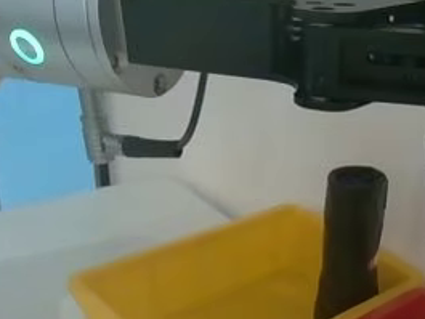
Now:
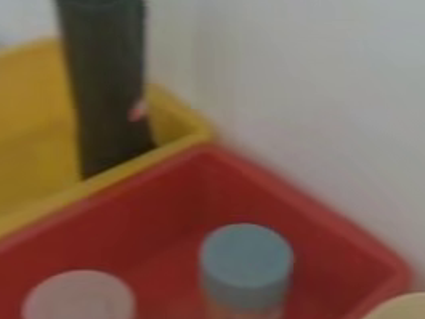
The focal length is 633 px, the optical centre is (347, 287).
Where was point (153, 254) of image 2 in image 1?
out of view
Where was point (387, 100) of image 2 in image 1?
out of view
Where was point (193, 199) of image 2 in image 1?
out of view
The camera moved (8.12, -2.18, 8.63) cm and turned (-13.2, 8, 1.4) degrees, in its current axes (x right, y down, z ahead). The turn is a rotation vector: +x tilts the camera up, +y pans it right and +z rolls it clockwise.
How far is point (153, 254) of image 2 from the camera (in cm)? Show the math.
Match in image 1: out of view, so can't triangulate
Depth ≈ 42.8 cm
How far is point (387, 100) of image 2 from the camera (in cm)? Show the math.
Match in image 1: out of view, so can't triangulate
Depth ≈ 35.2 cm
